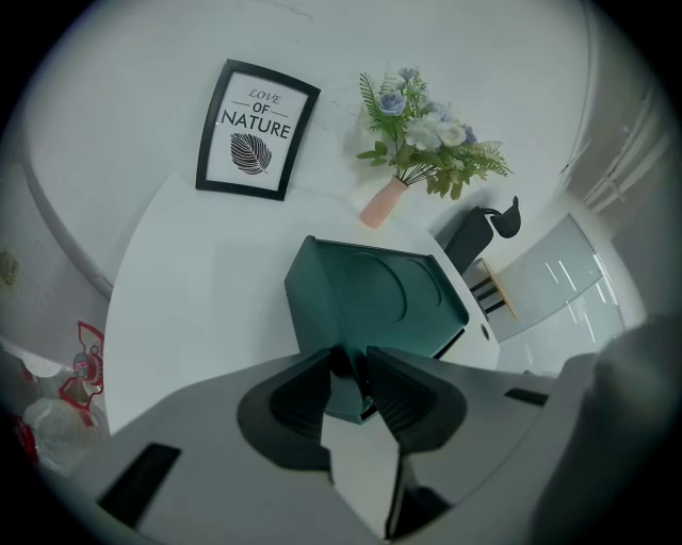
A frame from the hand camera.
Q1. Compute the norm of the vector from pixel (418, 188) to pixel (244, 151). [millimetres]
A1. 478

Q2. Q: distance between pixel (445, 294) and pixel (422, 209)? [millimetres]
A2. 433

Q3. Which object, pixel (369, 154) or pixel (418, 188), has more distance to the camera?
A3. pixel (418, 188)

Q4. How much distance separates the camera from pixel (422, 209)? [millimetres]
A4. 550

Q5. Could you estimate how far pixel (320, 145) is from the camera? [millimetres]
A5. 264

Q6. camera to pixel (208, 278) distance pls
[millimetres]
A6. 142

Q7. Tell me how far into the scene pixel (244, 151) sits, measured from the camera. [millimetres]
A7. 192

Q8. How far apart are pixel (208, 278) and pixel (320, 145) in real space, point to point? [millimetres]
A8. 298

